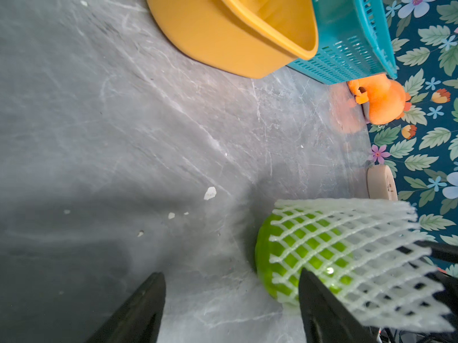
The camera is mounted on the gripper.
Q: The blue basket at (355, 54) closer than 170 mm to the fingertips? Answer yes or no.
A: no
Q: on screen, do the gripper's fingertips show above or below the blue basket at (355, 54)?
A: below
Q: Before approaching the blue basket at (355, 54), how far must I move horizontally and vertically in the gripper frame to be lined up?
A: 157 mm right and 105 mm up
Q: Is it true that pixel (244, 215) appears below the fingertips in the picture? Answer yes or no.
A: no
